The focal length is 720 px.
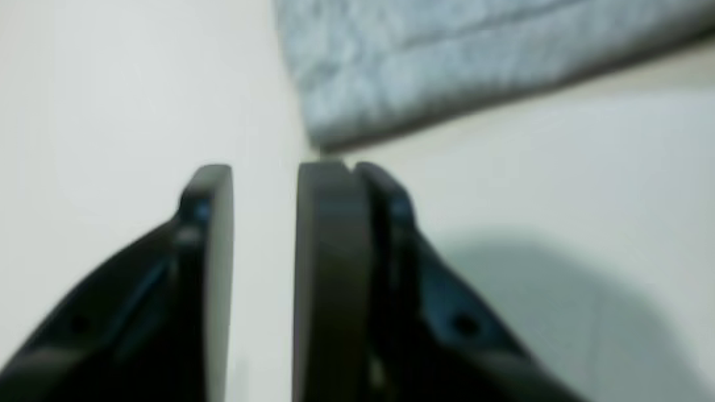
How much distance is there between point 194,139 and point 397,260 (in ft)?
0.358

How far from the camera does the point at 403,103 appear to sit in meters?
0.168

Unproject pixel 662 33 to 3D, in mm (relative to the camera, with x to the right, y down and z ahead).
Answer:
(65, -35, 163)

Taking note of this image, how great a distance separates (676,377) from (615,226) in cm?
3.2

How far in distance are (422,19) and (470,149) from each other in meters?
0.045

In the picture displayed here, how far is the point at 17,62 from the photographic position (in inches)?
9.46

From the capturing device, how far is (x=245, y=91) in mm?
196

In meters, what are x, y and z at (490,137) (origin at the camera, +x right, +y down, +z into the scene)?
(0.029, -0.013, 0.162)

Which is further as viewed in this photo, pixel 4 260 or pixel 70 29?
pixel 70 29

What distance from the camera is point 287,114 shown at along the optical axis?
0.607 feet

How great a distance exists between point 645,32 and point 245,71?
0.330 ft

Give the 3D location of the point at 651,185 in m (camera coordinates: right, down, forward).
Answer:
(0.056, -0.003, 0.143)

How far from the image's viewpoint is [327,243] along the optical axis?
91 mm

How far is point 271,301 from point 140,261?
0.186 ft

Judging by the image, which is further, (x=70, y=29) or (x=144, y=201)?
(x=70, y=29)

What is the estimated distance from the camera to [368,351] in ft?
0.302

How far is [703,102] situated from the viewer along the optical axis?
0.154 m

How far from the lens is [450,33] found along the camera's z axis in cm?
18.2

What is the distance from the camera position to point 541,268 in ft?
0.449

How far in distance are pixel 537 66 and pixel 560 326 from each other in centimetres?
6.5
